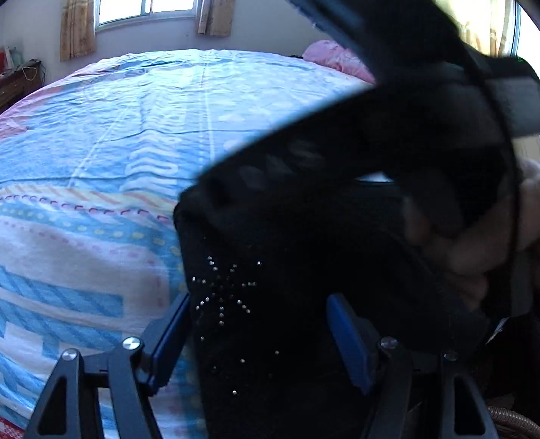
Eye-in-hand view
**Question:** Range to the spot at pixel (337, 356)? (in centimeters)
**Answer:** 9.0 centimeters

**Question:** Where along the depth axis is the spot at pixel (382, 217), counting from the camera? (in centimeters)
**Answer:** 13.9 centimeters

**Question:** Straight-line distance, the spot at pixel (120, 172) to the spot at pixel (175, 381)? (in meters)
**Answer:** 0.155 meters

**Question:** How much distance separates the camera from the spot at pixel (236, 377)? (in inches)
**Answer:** 3.0 inches

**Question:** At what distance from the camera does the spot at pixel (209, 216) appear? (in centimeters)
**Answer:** 12.1 centimeters

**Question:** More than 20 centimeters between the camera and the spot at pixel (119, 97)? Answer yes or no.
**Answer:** Yes

